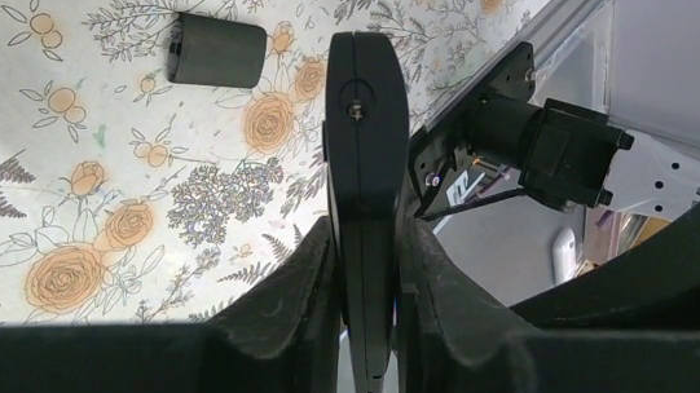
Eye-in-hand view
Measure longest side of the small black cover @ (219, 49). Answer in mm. 55 millimeters
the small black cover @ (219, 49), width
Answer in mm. 36 millimeters
